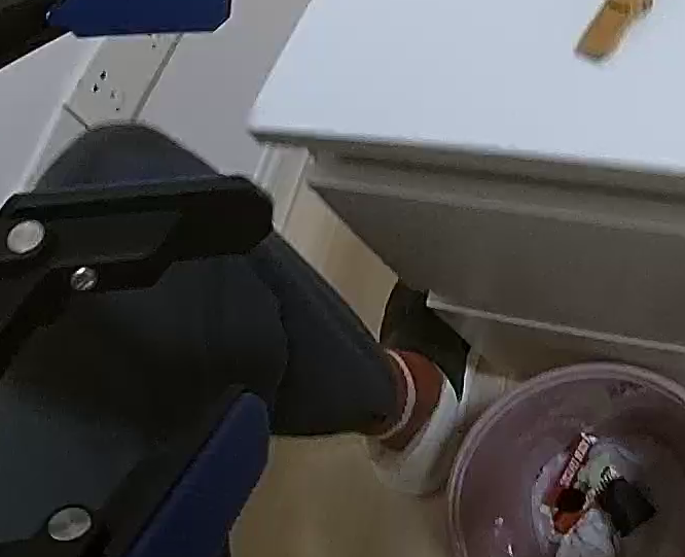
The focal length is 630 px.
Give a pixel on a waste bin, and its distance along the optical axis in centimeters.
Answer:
(589, 501), 55 centimetres
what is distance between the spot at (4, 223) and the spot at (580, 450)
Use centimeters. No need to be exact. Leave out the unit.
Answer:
57
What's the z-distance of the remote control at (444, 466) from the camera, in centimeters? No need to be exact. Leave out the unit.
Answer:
Not in frame.
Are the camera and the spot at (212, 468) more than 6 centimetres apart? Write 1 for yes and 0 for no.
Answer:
1
